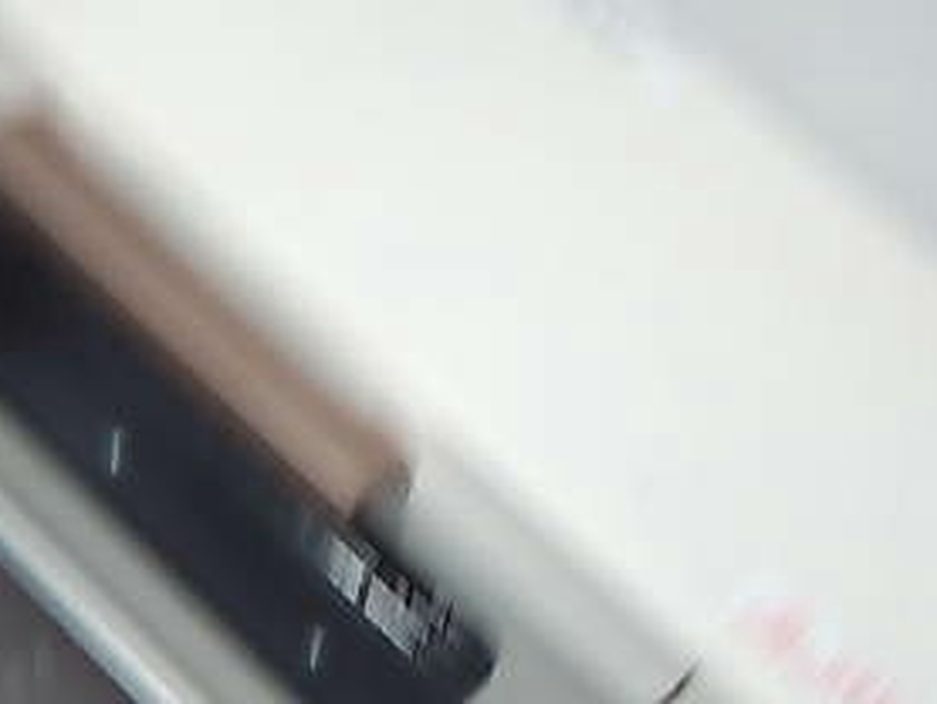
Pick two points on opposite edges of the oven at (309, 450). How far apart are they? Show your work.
True span ≈ 26.8 cm
Opposite edges: (119, 678), (662, 29)
Apparent span = sqrt((662 - 119)^2 + (678 - 29)^2) = 846 px
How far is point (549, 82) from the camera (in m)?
0.447
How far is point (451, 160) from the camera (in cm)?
40.5
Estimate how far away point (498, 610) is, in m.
0.364
